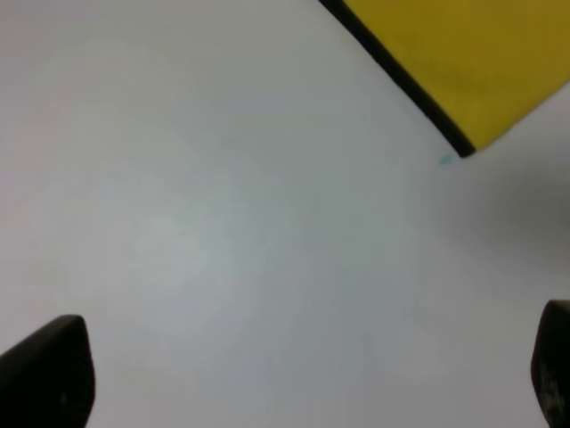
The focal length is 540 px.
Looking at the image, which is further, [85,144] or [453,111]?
[85,144]

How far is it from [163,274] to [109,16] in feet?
0.591

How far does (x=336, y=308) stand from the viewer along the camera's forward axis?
1.170ft

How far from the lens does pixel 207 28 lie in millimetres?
360

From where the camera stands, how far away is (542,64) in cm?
31.7

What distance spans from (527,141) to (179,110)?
8.73 inches

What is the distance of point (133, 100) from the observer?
374mm

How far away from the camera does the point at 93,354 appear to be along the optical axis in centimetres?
39.4

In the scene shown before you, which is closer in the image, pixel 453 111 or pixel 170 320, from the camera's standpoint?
pixel 453 111

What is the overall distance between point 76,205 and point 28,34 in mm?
125

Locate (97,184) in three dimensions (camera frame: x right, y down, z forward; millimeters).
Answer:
(-131, -19, 383)

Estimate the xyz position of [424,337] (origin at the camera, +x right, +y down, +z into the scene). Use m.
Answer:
(0.089, 0.080, 0.347)

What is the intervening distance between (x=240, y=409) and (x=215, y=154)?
6.92 inches

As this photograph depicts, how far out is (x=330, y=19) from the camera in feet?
1.129

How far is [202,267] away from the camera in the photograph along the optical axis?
0.372m

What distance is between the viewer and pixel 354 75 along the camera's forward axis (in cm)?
34.4

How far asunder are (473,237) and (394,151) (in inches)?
2.83

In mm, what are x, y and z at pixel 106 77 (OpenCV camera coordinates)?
(-122, -92, 376)

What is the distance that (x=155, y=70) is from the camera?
36.9cm

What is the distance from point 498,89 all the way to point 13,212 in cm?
33.9
